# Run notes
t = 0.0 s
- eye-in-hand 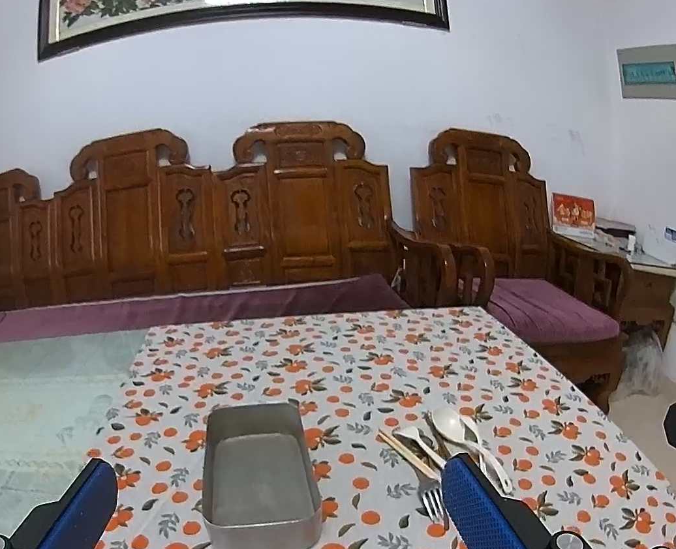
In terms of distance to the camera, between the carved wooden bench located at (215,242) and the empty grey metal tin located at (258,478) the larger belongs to the carved wooden bench.
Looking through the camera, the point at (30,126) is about 1.34 metres away.
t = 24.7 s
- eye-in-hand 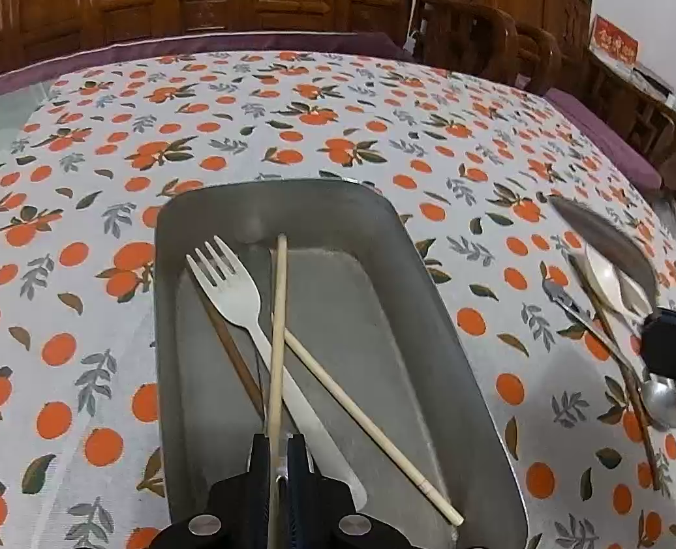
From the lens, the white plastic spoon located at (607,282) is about 0.29 metres away.
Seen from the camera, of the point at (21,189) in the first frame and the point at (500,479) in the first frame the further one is the point at (21,189) in the first frame.
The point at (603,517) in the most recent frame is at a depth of 0.17 metres.
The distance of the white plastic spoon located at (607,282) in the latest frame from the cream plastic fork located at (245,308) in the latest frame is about 0.29 metres.
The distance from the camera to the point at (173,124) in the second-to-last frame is 1.48 metres.
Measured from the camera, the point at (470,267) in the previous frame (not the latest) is 1.24 metres away.
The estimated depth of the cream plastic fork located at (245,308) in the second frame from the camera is 0.20 metres.
